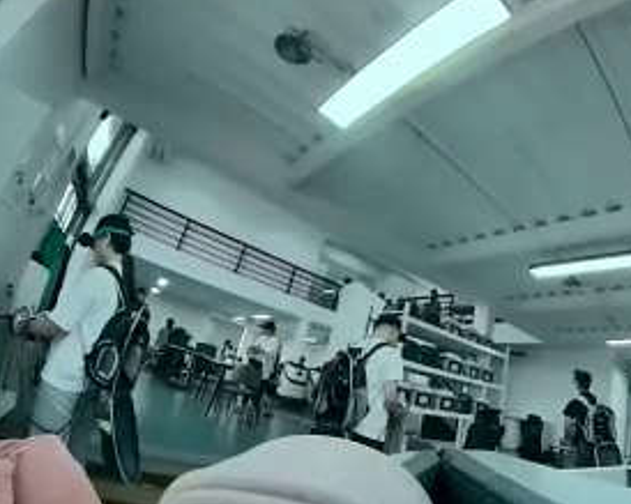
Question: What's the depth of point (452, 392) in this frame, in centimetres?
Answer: Point (452, 392) sits about 363.4 cm away.

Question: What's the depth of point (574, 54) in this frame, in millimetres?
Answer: Looks like 1436 mm.

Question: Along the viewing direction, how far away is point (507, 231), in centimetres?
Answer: It's roughly 329.4 cm from the lens.

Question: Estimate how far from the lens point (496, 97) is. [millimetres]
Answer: 1944 mm from the camera.

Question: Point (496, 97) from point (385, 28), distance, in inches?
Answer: Estimated: 31.9 in.

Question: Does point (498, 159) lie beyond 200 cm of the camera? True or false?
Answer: true

